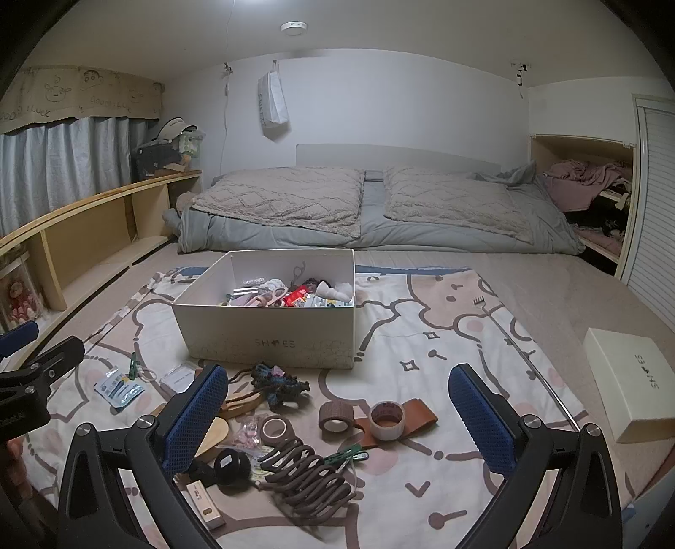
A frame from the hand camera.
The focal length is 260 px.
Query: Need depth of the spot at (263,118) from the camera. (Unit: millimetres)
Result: 1136 mm
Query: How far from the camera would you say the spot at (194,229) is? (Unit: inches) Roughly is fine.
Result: 34 in
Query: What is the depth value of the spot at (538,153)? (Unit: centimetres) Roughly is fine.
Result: 102 cm
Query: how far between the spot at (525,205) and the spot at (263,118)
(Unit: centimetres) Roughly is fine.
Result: 139 cm
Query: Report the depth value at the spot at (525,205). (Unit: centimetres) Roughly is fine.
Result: 94 cm
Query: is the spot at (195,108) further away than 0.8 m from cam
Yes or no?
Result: yes
